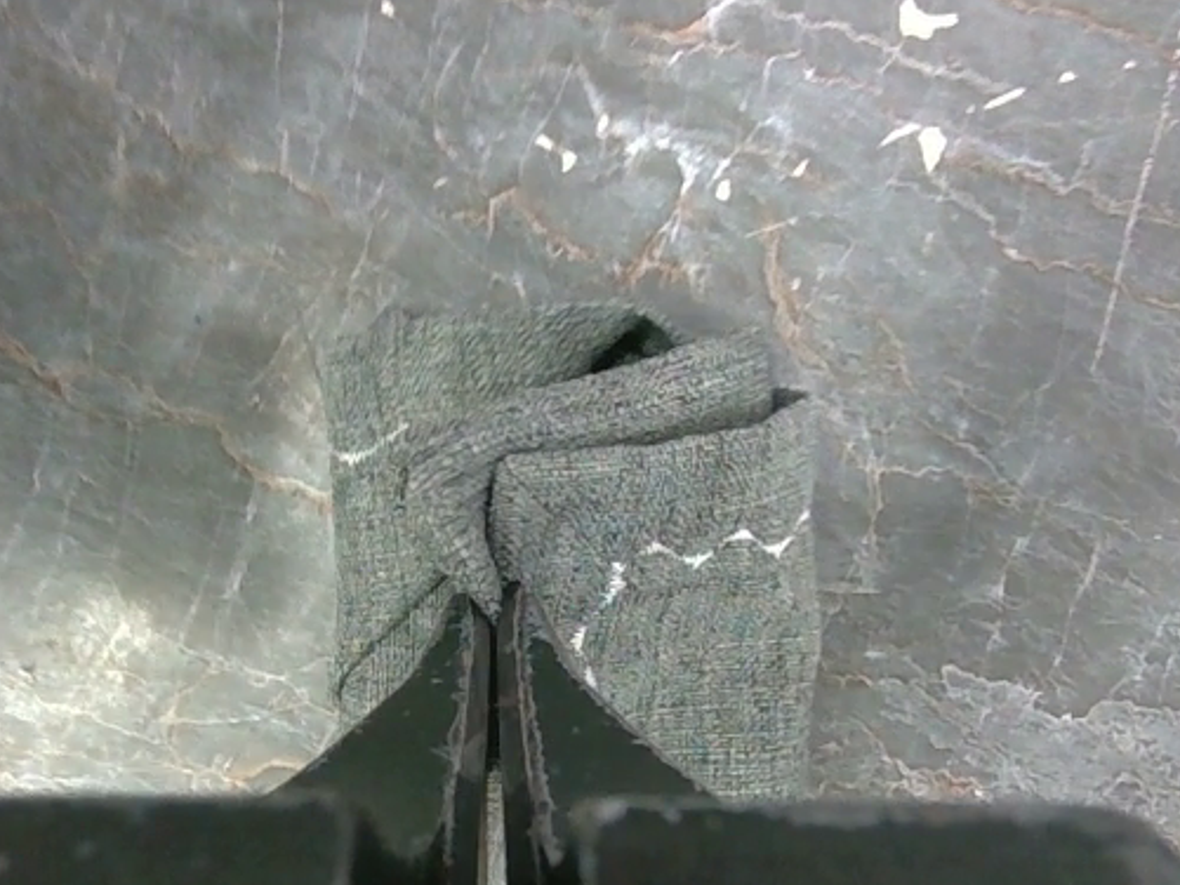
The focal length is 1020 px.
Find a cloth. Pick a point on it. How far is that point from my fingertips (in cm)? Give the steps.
Where the fingertips would meet: at (497, 615), depth ≈ 15.0 cm
Cloth: at (573, 448), depth ≈ 16.4 cm
Ahead = object depth − fingertip depth = 16.4 − 15.0 = 1.4 cm
Right of the fingertips ≈ 1.2 cm
Down from the fingertips ≈ -2.5 cm
Total distance = √(ahead² + right² + down²) = √(1.4² + 1.2² + (-2.5)²) = 3.1 cm
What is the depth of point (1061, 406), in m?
0.20
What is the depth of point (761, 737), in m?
0.19
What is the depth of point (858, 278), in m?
0.20
